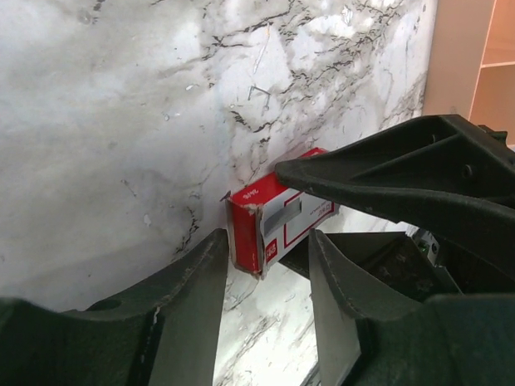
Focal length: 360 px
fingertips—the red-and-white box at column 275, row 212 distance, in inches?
0.5 in.
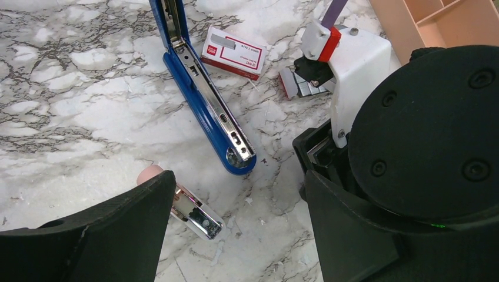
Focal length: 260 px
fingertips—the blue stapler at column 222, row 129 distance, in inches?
4.3 in.
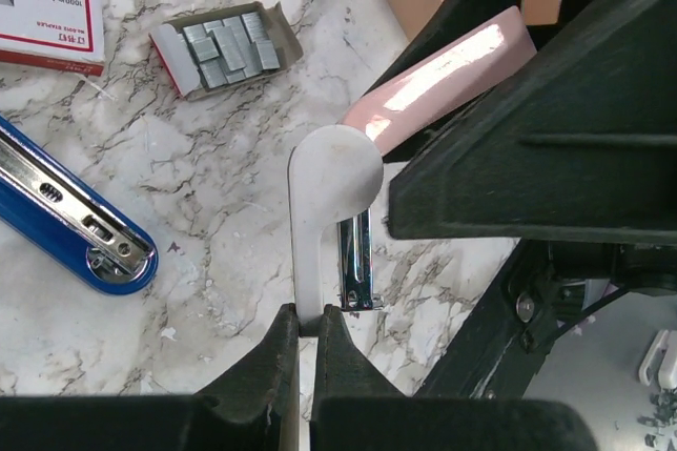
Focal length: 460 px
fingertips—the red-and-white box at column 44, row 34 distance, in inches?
7.0 in.
